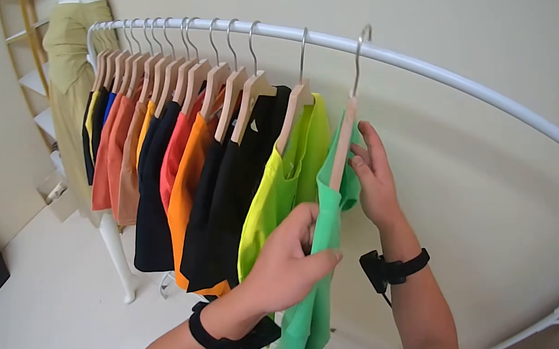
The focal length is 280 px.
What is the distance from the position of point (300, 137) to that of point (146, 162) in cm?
26.9

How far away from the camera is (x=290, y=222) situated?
10.55 inches

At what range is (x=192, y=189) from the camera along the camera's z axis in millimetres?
410

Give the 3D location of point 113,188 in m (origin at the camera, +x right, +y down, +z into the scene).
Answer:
(-0.341, 0.024, 0.507)

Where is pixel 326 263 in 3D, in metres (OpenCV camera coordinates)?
(0.042, 0.078, 0.239)

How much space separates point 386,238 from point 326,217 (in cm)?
16.9

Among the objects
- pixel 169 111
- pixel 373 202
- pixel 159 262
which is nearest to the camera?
pixel 373 202

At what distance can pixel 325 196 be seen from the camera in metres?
0.279

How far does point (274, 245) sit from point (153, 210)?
283 millimetres

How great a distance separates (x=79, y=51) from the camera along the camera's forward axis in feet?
2.674

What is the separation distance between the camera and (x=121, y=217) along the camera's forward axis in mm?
516

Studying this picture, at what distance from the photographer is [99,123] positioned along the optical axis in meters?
0.543

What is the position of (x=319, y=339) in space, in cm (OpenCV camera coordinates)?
(6.2, 25.2, 37.6)

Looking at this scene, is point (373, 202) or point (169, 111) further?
point (169, 111)

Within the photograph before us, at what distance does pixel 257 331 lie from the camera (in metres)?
0.290

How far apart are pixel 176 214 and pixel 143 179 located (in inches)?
3.16

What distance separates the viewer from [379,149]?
38.6 centimetres

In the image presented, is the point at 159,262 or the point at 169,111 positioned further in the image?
the point at 159,262

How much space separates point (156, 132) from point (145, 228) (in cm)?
17.5

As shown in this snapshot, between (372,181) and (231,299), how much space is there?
0.778 ft

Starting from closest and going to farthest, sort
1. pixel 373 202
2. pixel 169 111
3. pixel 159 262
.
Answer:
pixel 373 202, pixel 169 111, pixel 159 262

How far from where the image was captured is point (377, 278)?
1.365 ft
